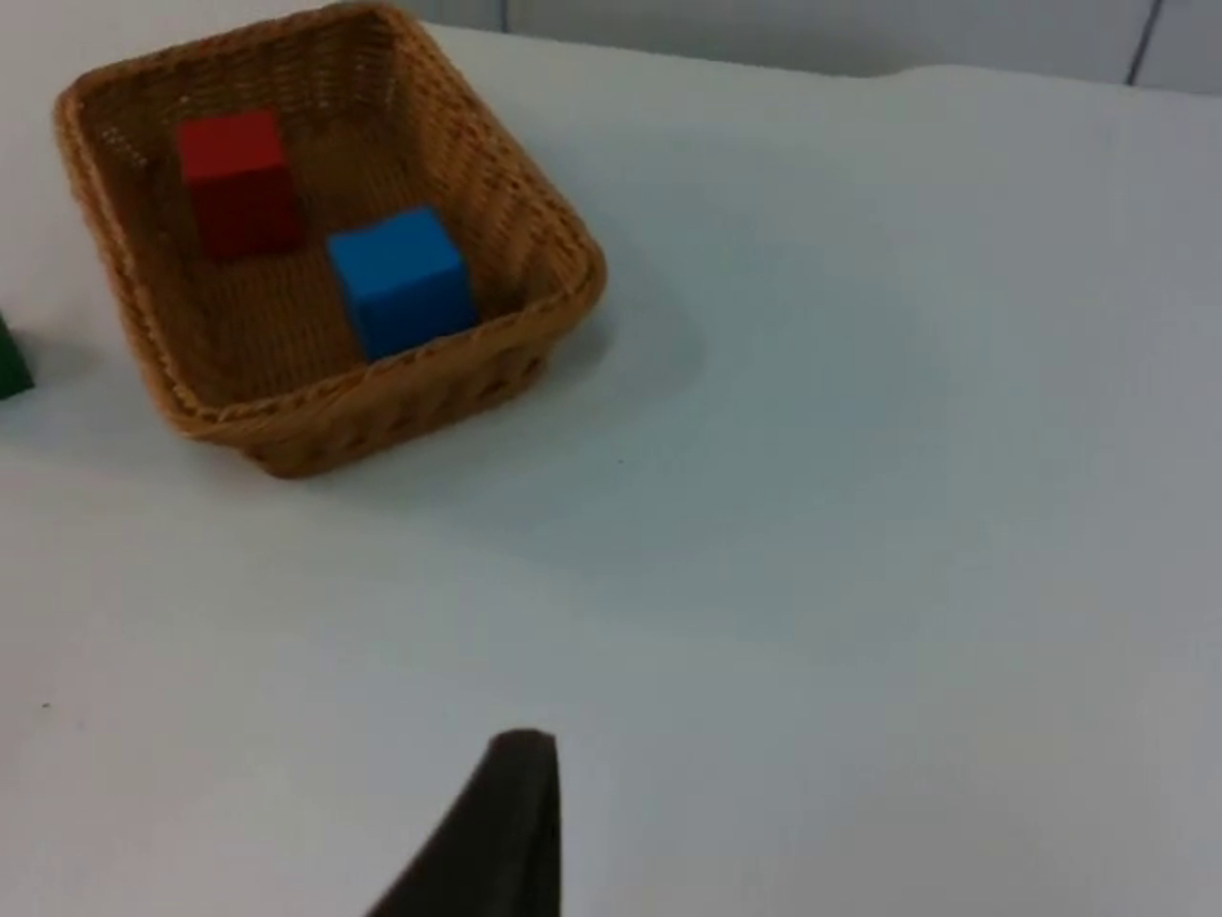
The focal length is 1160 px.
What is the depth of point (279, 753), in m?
0.431
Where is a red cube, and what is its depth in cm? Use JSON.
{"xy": [237, 180], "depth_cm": 56.4}
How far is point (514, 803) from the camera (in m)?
0.099
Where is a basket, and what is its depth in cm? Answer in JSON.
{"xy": [411, 404], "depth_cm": 50.2}
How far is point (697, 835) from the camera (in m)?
0.405
